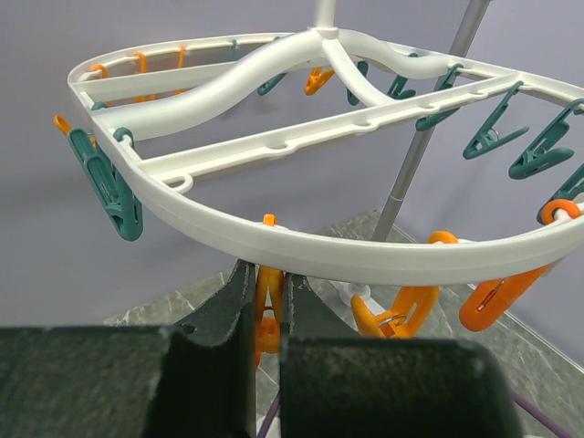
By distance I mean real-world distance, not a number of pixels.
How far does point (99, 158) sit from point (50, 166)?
246 mm

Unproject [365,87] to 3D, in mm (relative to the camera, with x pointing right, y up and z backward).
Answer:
(51, 92, -244)

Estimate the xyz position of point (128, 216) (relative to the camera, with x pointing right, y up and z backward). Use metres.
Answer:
(-0.091, 0.003, -0.198)

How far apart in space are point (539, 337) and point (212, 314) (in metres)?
0.89

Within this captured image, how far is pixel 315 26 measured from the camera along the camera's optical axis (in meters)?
0.26

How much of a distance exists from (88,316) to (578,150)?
0.90 m

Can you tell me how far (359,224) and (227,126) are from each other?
0.51m

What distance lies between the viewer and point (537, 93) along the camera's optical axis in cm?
29.8

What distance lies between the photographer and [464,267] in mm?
125

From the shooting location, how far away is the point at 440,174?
34.38 inches

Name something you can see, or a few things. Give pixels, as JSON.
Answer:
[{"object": "orange clothespin", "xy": [267, 302]}, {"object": "hanger", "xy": [319, 251]}]

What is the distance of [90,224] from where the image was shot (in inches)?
18.25

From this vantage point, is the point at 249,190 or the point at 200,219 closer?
the point at 200,219

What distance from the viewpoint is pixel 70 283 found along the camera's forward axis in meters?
0.49

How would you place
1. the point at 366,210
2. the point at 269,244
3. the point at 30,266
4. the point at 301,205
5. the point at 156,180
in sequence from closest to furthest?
the point at 269,244, the point at 156,180, the point at 30,266, the point at 301,205, the point at 366,210

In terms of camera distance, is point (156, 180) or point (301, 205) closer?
point (156, 180)

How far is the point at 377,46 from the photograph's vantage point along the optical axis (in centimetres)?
29.2

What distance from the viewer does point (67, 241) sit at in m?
0.46
